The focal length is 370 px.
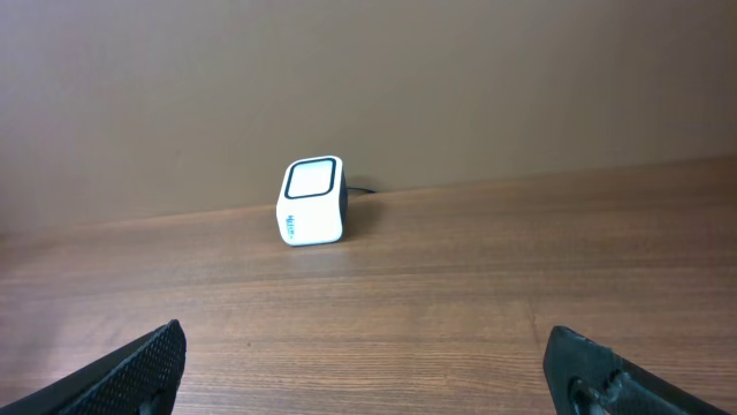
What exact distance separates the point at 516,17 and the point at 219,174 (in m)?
0.533

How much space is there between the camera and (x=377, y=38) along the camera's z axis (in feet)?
1.749

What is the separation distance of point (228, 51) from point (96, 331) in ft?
1.378

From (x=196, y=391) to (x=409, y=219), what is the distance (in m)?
0.329

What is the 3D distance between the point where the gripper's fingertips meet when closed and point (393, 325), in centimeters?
27.1

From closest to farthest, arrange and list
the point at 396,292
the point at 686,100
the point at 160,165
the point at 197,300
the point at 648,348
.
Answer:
the point at 648,348
the point at 396,292
the point at 197,300
the point at 686,100
the point at 160,165

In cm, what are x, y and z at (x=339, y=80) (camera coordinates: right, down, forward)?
(-3.9, -19.1, 56.6)

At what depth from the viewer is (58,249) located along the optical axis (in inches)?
26.70

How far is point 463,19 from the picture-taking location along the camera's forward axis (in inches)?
19.96

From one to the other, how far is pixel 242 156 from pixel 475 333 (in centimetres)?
48.7

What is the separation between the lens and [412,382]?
0.962 feet

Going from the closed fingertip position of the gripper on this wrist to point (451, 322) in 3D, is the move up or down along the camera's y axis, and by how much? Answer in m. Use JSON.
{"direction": "down", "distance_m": 0.072}

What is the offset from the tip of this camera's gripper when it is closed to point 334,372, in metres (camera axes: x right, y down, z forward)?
(-0.026, 0.106, 0.220)

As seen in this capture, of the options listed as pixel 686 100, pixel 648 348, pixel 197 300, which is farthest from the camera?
pixel 686 100

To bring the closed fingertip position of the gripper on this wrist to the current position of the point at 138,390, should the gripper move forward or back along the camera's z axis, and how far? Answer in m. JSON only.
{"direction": "back", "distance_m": 0.018}

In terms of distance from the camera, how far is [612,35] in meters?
0.491

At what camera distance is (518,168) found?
0.591 meters

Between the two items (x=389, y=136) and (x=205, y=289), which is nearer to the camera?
(x=205, y=289)

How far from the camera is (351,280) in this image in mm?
429

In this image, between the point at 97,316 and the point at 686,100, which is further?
the point at 686,100

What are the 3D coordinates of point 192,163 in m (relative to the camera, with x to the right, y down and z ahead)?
(-0.308, -0.077, 0.667)

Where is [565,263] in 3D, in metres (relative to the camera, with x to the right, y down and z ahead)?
(0.209, 0.060, 0.386)

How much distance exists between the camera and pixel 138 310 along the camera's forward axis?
17.89 inches

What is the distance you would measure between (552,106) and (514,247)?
24.5 centimetres

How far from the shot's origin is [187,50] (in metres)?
0.576

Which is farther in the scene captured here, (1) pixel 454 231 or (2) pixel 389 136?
(2) pixel 389 136

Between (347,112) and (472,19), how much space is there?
22.1cm
